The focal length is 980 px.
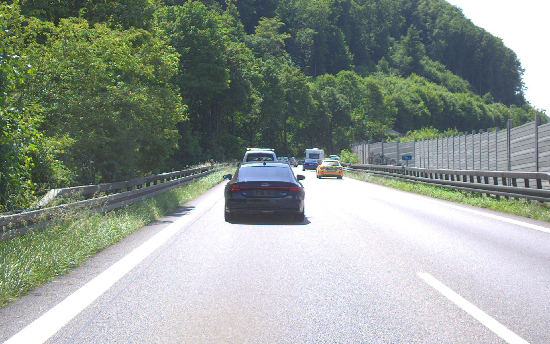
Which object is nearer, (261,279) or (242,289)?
(242,289)

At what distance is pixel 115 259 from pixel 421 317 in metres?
6.28

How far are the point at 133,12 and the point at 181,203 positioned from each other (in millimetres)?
7254

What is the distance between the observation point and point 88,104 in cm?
2275

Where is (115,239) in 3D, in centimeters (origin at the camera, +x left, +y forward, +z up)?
(265, 1655, -119)

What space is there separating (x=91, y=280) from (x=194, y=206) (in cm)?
1697

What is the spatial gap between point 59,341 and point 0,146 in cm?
713

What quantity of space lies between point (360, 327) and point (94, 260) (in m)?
6.19

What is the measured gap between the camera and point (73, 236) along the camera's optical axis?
13635 millimetres

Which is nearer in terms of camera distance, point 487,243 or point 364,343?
point 364,343

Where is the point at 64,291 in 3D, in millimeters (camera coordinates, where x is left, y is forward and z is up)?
(2353, 11071, -1379)

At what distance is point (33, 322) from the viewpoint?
897 centimetres

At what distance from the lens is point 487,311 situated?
981 centimetres

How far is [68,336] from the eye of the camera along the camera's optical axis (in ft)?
27.2

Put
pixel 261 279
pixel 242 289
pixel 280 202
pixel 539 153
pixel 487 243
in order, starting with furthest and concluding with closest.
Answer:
1. pixel 539 153
2. pixel 280 202
3. pixel 487 243
4. pixel 261 279
5. pixel 242 289

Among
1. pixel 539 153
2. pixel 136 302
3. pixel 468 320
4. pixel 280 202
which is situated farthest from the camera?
pixel 539 153

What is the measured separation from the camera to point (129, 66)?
2521cm

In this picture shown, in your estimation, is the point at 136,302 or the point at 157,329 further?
the point at 136,302

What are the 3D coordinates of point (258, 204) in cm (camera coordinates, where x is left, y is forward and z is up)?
(33, 2167, -79)

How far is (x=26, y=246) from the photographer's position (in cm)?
1308

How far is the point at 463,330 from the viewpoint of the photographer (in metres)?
8.75

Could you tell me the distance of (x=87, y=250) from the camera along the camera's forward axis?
13856mm

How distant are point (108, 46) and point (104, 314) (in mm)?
15445
